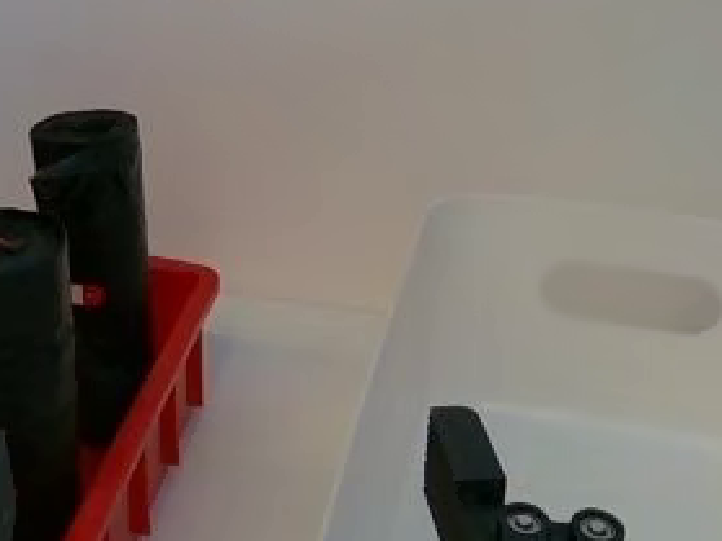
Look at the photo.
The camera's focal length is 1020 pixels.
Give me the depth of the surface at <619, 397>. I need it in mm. Around 523 mm.
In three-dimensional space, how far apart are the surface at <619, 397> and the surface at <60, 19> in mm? Around 356 mm.
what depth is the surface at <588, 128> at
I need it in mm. Around 546 mm.
